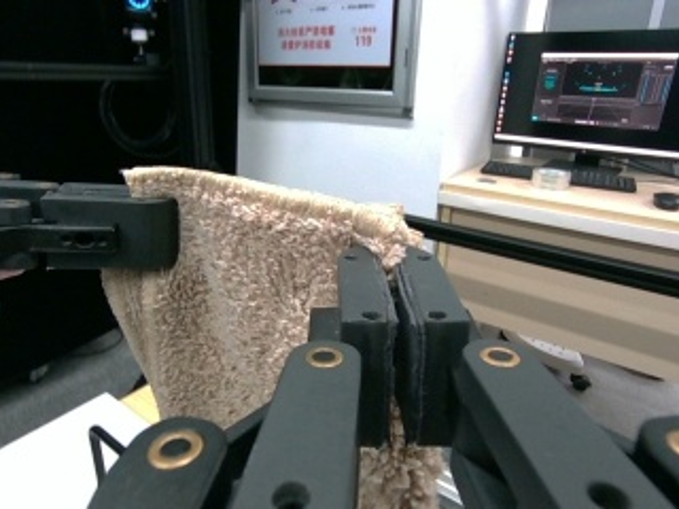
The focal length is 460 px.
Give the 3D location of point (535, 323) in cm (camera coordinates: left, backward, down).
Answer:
(-56.8, -132.9, 20.0)

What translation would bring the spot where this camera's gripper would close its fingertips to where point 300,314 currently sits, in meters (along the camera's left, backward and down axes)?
(0.021, -0.024, 0.011)

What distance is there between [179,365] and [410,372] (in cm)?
11.9

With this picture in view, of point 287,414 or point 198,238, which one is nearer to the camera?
point 287,414

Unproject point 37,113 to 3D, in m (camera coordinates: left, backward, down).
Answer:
(0.784, -1.192, -0.366)

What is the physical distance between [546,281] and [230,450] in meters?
1.353

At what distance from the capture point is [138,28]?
1277mm

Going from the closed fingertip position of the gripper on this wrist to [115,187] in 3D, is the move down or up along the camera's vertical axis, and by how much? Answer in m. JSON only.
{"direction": "up", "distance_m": 0.031}

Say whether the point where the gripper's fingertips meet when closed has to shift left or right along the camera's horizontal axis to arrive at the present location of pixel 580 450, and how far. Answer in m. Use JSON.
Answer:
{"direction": "right", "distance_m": 0.017}

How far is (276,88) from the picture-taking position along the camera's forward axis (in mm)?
1504

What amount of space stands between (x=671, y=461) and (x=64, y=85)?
1.479 m

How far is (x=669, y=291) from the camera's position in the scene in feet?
2.638

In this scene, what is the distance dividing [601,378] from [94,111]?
1.900 meters

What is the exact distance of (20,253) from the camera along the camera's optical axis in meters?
0.140

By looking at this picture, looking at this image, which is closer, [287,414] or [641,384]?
[287,414]

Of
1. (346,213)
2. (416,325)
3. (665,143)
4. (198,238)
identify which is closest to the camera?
(416,325)

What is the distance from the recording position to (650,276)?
811 millimetres

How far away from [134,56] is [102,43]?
8.8cm

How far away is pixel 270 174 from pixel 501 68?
33.81 inches

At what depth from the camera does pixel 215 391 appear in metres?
0.169

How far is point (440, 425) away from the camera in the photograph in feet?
0.257

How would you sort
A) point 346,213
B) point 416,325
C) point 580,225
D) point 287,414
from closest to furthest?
point 287,414 → point 416,325 → point 346,213 → point 580,225

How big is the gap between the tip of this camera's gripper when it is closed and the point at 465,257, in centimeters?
133.4

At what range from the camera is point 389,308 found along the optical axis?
81 mm

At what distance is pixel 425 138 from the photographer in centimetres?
129.2

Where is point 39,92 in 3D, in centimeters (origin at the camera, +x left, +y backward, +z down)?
(77.2, -118.1, -41.7)
